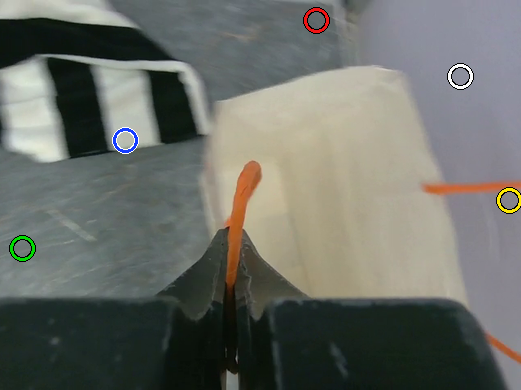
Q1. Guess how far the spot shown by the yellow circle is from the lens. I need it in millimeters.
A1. 325 millimetres

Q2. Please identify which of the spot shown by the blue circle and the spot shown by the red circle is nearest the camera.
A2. the spot shown by the blue circle

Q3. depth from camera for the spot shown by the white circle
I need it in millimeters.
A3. 373 millimetres

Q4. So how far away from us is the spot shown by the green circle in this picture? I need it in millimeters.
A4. 389 millimetres

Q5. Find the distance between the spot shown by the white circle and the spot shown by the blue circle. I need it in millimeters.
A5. 377 millimetres

